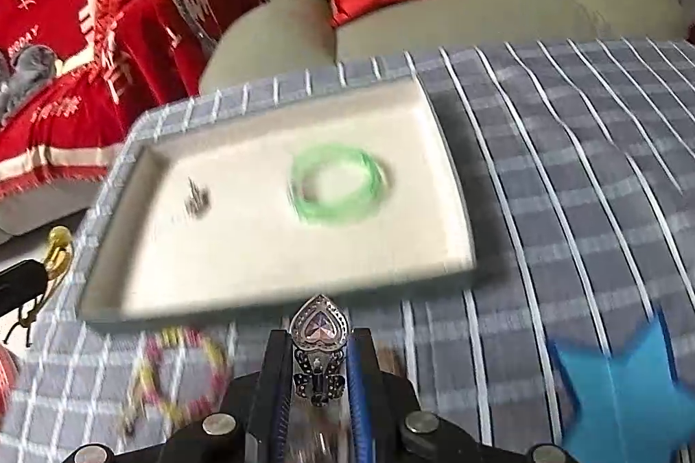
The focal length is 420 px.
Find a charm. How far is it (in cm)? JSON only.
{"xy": [321, 331], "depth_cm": 12.8}
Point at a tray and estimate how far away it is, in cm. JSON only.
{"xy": [165, 266], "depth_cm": 33.7}
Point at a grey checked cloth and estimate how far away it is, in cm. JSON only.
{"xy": [626, 186], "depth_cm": 25.5}
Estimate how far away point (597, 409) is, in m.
0.179
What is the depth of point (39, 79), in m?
1.202
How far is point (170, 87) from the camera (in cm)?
87.8
